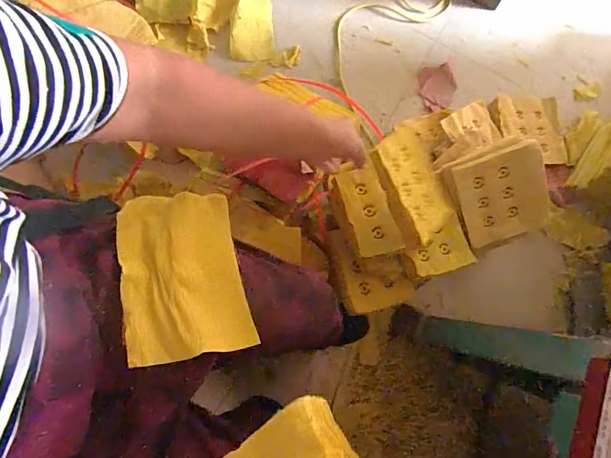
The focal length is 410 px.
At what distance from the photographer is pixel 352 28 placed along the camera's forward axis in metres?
1.228

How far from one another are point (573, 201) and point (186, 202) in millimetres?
1077

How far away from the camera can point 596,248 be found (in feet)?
3.532

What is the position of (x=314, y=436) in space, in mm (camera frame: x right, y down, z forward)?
(7, 153, 305)

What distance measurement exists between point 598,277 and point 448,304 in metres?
0.373

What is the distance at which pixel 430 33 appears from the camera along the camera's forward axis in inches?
48.65

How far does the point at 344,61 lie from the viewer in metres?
1.225

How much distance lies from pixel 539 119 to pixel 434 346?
2.444 ft

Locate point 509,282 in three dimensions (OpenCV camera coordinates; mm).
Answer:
(577, 150, 1166)

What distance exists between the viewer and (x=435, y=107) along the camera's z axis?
1.207m

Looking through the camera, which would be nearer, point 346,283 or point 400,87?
point 346,283

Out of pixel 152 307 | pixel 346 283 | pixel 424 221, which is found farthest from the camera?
pixel 346 283

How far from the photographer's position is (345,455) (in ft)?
1.005

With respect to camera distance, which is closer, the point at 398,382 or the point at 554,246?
the point at 398,382

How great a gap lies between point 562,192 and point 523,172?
0.372m

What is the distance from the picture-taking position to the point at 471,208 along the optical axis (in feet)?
3.012

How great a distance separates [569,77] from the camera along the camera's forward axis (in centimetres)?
119.7

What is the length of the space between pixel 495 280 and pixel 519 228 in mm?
315

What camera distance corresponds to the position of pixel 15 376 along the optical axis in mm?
290

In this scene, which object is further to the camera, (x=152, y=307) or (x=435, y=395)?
(x=435, y=395)

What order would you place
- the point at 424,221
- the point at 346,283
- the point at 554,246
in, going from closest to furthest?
the point at 424,221
the point at 346,283
the point at 554,246

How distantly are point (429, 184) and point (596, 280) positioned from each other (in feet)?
1.907

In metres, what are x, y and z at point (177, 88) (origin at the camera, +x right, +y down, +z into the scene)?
(-0.112, -0.124, 0.363)
